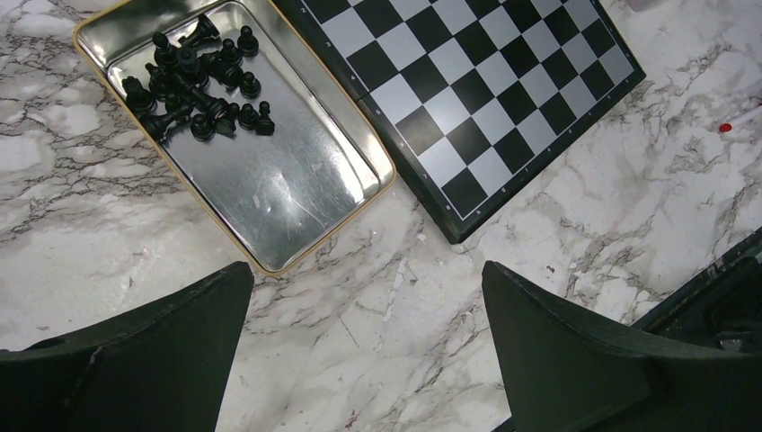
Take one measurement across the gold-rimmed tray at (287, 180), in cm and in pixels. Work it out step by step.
True size: about 13.0 cm
Edges: (167, 161), (307, 47)
Size in the image = sqrt((307 - 167)^2 + (161 - 47)^2) = 181 px
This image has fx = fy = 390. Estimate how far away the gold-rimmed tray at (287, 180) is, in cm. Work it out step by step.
Depth = focal length * true size / size in the image = 390 * 13.0 / 181 = 28.0 cm
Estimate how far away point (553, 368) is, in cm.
8.8
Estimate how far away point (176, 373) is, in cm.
9.4
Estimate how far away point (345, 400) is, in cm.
29.9
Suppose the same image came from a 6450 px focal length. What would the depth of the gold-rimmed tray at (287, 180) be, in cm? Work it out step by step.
Depth = focal length * true size / size in the image = 6450 * 13.0 / 181 = 463.3 cm
